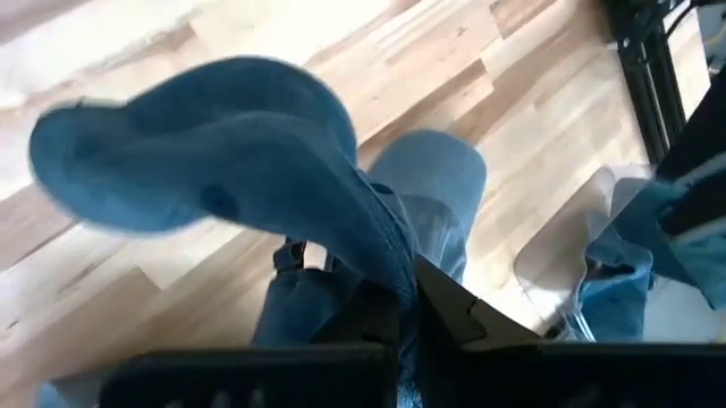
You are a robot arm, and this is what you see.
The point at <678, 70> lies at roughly 58.5 cm from the camera.
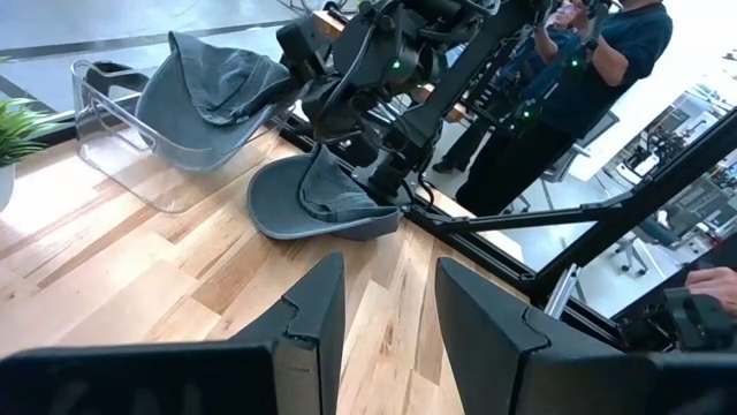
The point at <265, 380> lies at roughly 3.9 cm from the camera.
